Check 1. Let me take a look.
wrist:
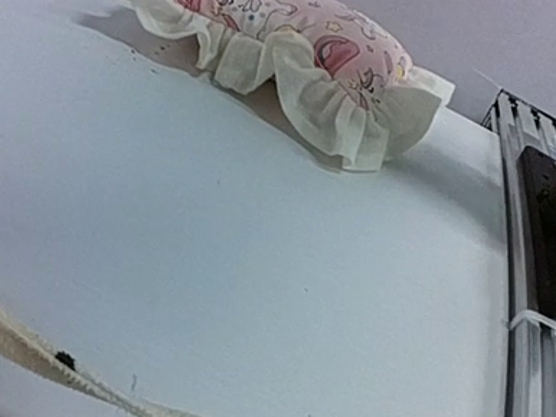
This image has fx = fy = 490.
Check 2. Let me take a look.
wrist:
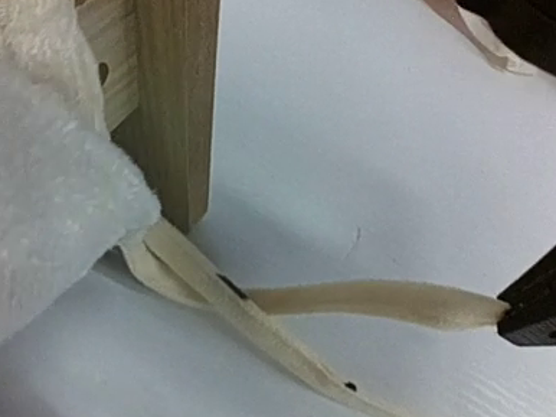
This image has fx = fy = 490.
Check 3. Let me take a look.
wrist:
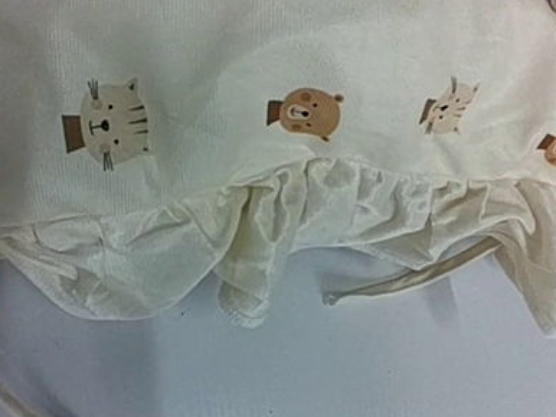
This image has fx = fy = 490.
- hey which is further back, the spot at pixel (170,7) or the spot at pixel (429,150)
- The spot at pixel (429,150).
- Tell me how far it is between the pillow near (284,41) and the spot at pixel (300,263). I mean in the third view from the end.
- 15.1 cm.
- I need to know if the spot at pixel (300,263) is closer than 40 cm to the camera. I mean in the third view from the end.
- Yes.
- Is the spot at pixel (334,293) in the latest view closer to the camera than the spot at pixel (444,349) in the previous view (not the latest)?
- No.
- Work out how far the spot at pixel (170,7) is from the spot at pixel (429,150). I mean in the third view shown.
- 12.4 cm.
